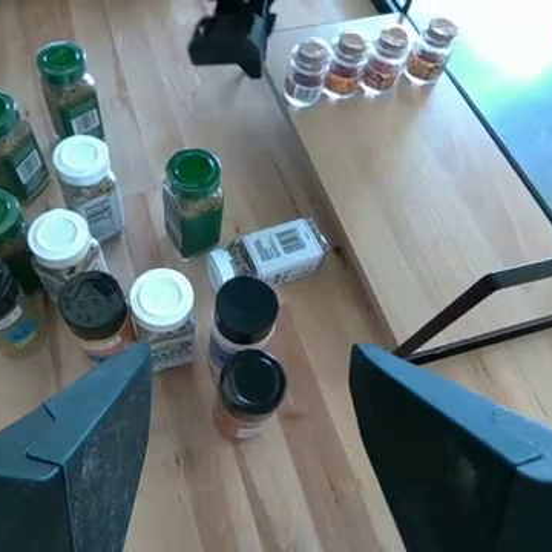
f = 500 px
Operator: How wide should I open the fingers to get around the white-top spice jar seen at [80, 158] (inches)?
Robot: 1.7 in.
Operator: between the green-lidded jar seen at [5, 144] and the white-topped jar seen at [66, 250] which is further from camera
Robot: The green-lidded jar.
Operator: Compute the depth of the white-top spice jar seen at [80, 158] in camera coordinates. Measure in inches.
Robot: 15.8 in.
